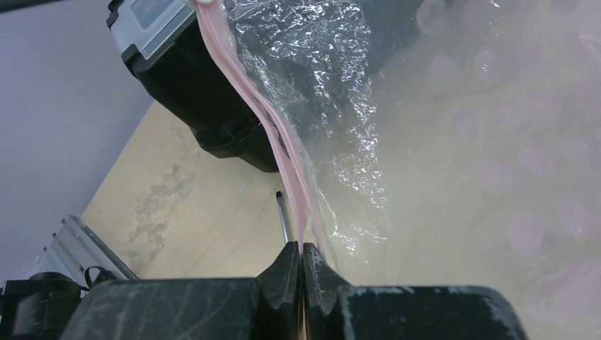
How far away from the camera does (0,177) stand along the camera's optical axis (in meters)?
0.50

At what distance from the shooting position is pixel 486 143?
308 mm

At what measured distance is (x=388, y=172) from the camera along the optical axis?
1.121 feet

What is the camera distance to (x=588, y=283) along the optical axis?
23.4 centimetres

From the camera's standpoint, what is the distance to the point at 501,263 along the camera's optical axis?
0.866 ft

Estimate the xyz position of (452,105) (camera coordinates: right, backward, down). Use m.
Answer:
(0.163, -0.339, -0.076)

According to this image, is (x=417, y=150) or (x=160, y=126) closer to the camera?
(x=417, y=150)

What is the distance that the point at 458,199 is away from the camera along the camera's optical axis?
299 mm

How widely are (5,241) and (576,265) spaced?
0.80m

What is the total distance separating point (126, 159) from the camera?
1.945ft

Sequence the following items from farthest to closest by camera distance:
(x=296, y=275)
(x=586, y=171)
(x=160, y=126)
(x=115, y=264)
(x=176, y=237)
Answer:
(x=160, y=126), (x=115, y=264), (x=176, y=237), (x=586, y=171), (x=296, y=275)

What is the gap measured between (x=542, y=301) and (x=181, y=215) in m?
0.44

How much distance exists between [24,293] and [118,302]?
0.41 meters

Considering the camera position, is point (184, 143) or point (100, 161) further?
point (100, 161)

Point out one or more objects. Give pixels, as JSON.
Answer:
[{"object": "zipper", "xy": [281, 138]}]

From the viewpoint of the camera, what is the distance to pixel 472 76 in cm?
34.1

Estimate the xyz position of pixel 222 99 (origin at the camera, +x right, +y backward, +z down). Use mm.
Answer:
(-78, -288, -70)

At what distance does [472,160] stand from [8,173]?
0.69m
